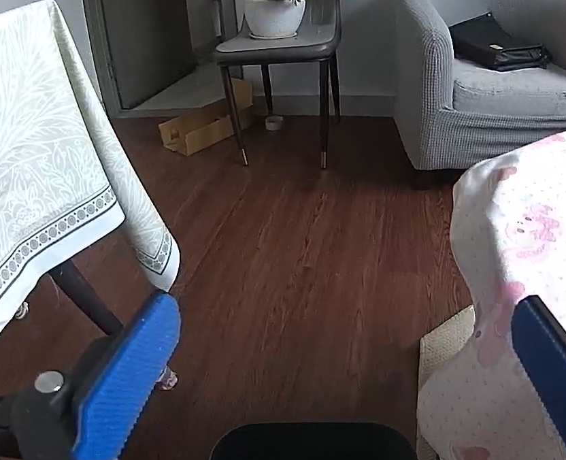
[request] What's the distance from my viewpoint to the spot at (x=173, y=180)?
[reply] roughly 1.51 metres
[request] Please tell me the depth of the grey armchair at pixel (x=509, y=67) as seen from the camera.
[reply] roughly 1.07 metres
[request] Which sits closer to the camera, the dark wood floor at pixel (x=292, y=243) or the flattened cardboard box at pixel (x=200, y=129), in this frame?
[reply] the dark wood floor
